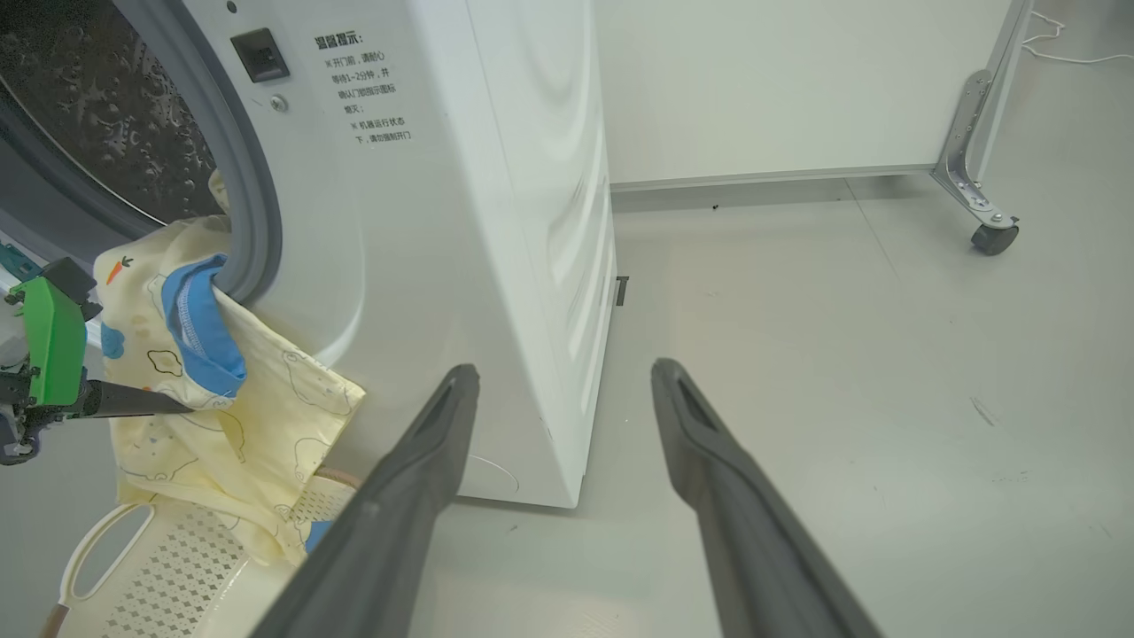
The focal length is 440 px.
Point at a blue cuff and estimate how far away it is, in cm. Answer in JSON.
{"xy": [210, 353], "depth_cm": 34.8}
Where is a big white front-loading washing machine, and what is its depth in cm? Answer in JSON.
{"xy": [392, 120], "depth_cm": 20.0}
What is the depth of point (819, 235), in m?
0.798
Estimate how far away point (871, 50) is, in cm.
66.6
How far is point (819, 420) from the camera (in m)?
0.531
